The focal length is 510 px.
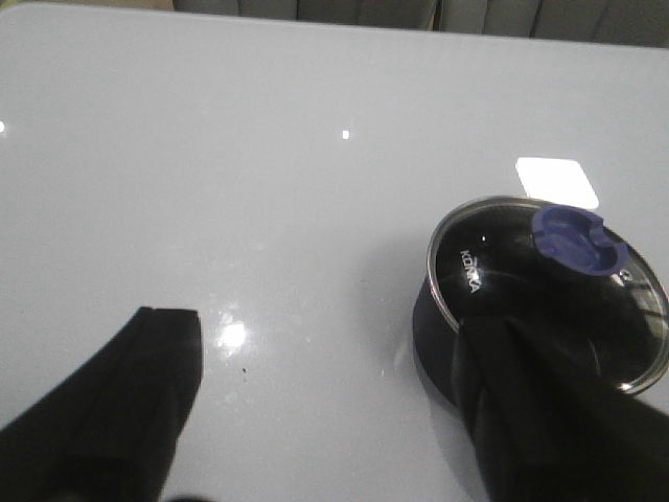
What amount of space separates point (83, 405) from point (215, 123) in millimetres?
546

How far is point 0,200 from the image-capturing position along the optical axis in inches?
18.94

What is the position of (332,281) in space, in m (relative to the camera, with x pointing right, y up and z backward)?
(-0.002, -0.049, -0.459)

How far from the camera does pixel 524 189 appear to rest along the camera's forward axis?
1.871ft

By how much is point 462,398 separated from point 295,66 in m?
0.649

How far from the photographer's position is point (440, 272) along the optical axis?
1.187 feet

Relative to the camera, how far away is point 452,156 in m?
0.599

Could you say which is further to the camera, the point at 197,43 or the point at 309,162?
the point at 197,43

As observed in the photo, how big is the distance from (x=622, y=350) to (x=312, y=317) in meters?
0.227

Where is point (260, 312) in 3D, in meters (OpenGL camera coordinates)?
(-0.062, -0.071, -0.429)

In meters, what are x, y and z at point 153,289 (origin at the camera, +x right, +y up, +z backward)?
(-0.153, -0.052, -0.434)

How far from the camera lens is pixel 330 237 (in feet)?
1.623

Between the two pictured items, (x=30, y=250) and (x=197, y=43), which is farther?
(x=197, y=43)

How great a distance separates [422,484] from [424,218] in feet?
0.841

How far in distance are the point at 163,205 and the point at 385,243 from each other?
218 mm

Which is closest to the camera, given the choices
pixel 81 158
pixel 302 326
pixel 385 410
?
pixel 385 410

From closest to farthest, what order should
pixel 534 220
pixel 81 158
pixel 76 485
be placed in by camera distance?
pixel 76 485
pixel 534 220
pixel 81 158

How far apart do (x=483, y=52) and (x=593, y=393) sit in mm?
781

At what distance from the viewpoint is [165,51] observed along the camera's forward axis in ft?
2.250

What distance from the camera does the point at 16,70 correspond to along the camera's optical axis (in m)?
0.621

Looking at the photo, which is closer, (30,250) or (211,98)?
(30,250)

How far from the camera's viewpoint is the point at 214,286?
0.442 meters

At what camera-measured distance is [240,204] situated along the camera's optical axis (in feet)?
1.680
